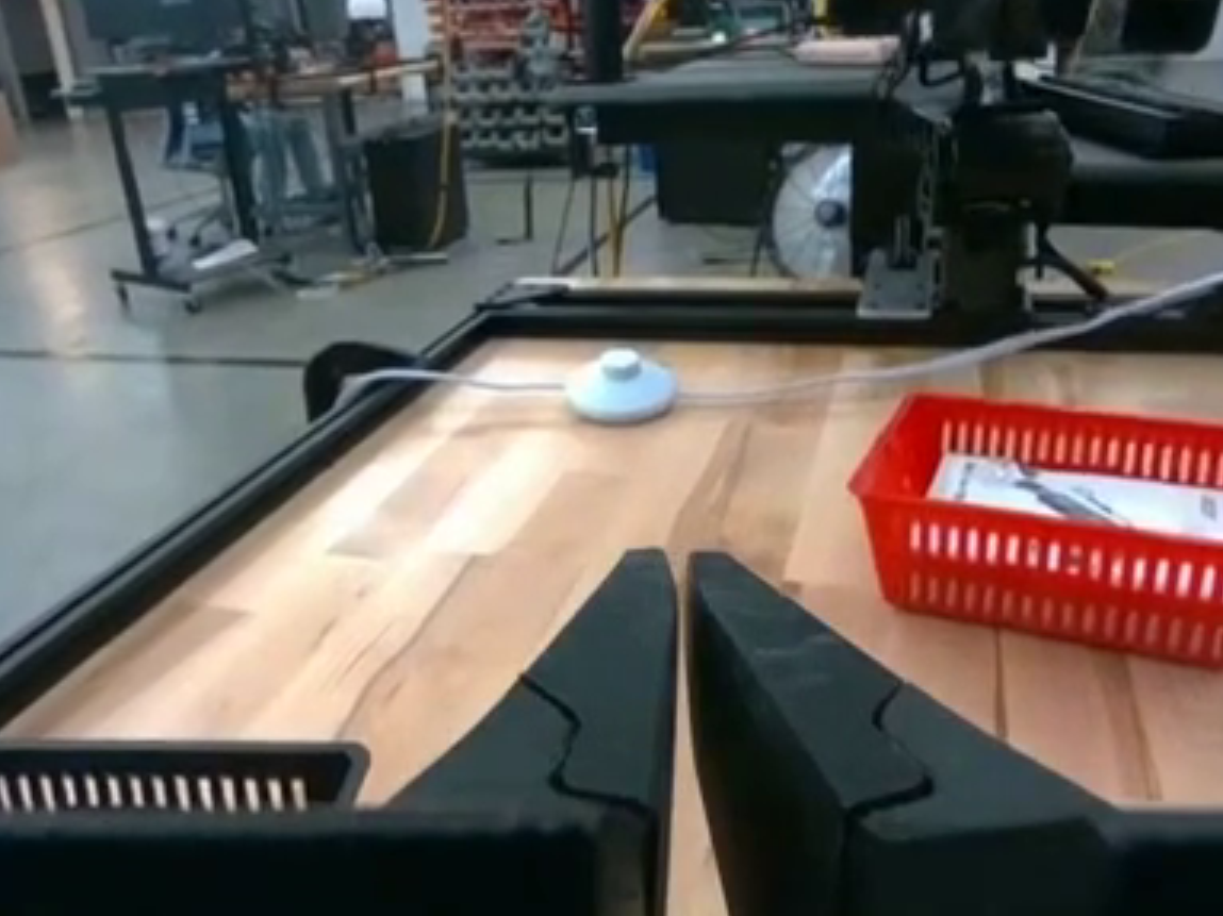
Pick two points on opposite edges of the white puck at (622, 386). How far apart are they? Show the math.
Real size ≈ 7.0 cm
Edge pixels: (566, 386), (675, 386)
Size in pixels = 675 − 566 = 109 px
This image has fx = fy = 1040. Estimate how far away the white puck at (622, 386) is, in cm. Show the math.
Distance = focal length × real size / size in pixels = 1040 × 7.0 / 109 = 66.8 cm
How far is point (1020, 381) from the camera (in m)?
0.66
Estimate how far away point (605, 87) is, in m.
1.10
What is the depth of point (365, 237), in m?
3.82
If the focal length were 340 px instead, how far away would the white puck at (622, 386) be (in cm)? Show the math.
Distance = focal length × real size / size in pixels = 340 × 7.0 / 109 = 21.8 cm
